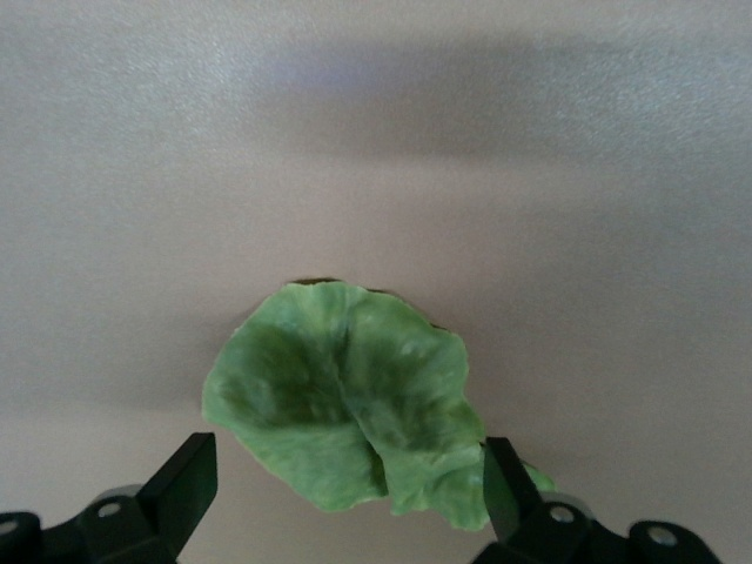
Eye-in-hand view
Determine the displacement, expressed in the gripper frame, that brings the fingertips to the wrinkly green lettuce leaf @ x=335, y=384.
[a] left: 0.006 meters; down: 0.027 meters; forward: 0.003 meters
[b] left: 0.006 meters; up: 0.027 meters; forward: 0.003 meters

b

